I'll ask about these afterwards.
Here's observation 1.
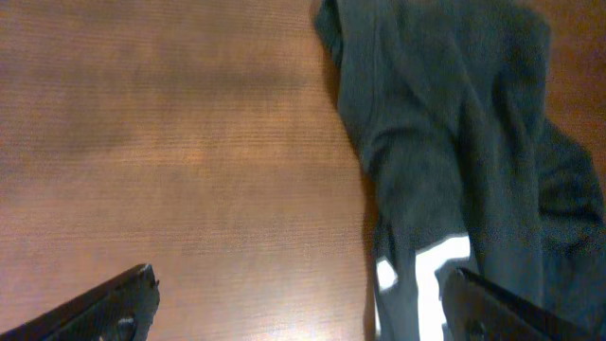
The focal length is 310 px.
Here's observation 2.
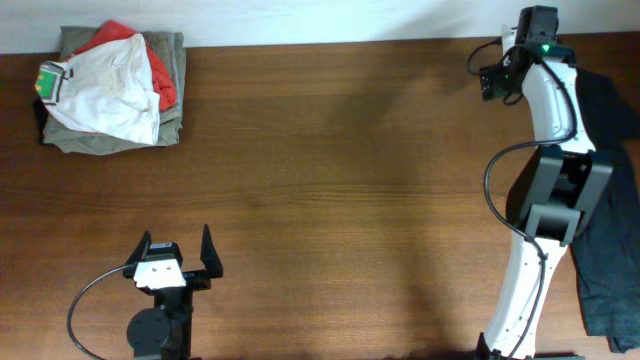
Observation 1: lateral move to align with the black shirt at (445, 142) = right by 10 centimeters
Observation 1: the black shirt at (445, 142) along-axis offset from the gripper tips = 12 centimeters
